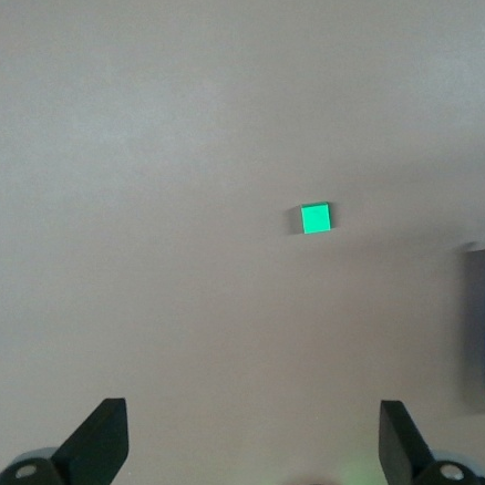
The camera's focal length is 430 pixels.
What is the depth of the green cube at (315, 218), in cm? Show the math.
Real size ≈ 3.8 cm
Edge pixels: (314, 204), (317, 232)
Size in the image = √((317 - 314)² + (232 - 204)²) = 28 px
Distance from the camera = focal length · real size / size in the image = 430 · 3.8 / 28 = 58.4 cm
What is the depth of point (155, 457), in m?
0.704
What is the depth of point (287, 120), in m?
0.577
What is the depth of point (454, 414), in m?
0.681
